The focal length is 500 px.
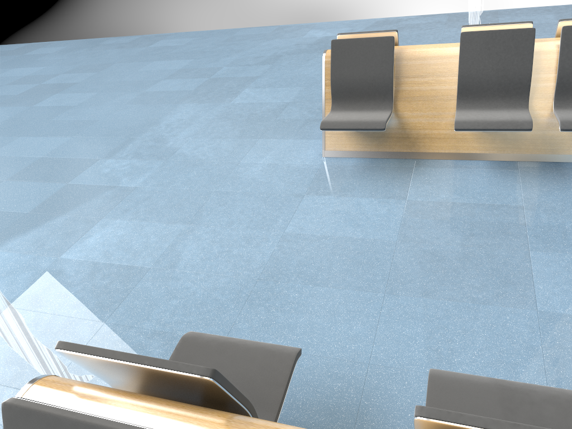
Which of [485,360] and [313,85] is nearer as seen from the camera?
[485,360]

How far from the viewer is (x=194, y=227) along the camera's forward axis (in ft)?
11.5

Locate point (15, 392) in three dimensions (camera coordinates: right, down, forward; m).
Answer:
(-1.31, 0.87, 2.41)

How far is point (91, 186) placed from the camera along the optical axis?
430 centimetres

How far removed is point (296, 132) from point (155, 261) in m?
2.10

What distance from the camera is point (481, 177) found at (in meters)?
3.56

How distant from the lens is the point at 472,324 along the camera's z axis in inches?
94.4

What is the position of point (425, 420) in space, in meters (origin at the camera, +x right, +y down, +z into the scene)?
(0.29, 0.43, 1.03)

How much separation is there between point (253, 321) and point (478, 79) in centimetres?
242

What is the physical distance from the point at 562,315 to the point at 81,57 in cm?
900

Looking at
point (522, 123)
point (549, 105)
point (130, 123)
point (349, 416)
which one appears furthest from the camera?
point (130, 123)

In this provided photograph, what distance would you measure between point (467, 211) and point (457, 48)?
130cm

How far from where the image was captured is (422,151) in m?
3.91

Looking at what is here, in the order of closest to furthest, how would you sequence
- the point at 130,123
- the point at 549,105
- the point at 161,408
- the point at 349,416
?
the point at 161,408 < the point at 349,416 < the point at 549,105 < the point at 130,123

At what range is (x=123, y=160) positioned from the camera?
4.69 metres

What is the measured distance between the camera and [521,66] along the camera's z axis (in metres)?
3.49

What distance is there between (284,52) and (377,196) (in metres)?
4.51

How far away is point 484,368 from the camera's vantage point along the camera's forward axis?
217 centimetres

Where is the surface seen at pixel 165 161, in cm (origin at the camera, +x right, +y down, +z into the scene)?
(-111, -48, 454)

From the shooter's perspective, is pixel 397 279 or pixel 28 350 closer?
pixel 28 350

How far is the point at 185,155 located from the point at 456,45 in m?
2.49

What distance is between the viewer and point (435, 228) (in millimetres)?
3112

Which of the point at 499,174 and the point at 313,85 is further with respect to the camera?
the point at 313,85
